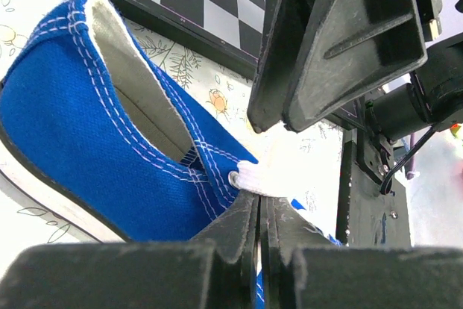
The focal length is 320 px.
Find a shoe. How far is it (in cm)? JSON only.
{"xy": [105, 142], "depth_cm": 12.0}
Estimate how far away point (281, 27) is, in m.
0.16
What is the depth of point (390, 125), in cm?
40.7
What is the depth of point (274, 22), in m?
0.16
